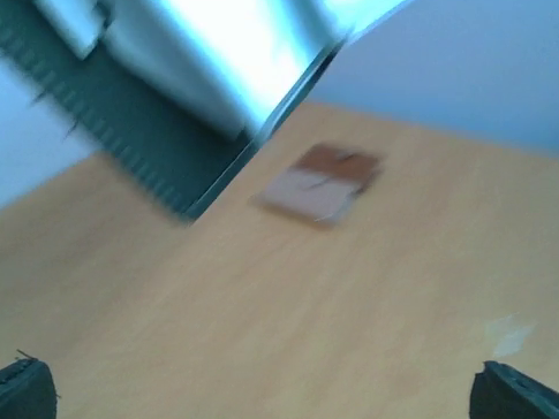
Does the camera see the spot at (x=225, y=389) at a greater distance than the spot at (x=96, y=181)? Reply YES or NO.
NO.
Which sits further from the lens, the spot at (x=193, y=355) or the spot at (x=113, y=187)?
spot at (x=113, y=187)
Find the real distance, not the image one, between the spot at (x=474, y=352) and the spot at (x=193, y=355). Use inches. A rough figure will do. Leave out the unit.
10
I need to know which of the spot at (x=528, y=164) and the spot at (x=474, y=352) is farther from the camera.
spot at (x=528, y=164)
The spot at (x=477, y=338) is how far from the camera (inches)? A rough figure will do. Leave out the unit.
17
